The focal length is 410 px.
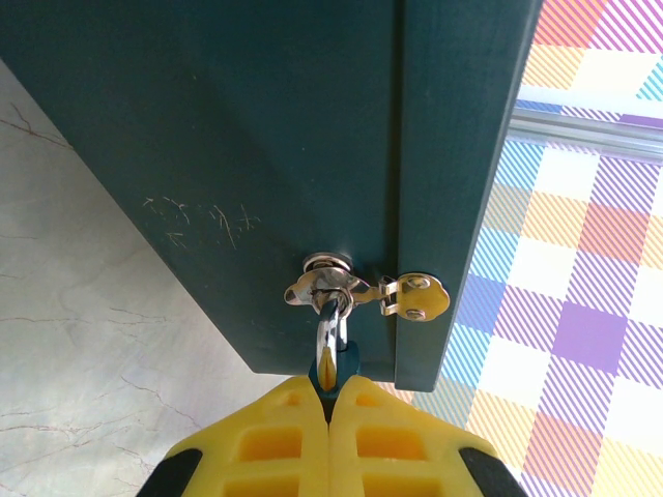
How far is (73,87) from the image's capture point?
73 mm

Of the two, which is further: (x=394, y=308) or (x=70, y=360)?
(x=70, y=360)

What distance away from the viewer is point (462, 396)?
0.64 m

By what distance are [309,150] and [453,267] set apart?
40 mm

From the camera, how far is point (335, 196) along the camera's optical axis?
0.08m

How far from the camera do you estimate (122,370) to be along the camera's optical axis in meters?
0.16

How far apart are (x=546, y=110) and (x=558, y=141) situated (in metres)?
0.06

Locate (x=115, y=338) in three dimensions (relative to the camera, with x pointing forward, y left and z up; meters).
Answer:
(0.148, 0.077, -0.032)

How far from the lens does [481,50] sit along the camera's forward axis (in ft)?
0.17

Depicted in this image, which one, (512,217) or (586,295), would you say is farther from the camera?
(512,217)

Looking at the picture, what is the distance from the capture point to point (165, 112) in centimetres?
7.2

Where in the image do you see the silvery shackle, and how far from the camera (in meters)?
(325, 328), 0.093 meters

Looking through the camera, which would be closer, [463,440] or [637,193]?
[463,440]

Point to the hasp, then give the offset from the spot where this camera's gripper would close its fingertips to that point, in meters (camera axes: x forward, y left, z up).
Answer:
(365, 291), offset (0.004, -0.009, 0.025)

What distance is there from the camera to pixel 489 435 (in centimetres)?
61.2

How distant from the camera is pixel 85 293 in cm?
13.1

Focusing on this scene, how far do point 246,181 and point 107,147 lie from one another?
0.097 feet

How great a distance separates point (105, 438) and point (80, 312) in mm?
59

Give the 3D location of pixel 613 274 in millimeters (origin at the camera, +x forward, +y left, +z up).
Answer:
(636, -455, -40)
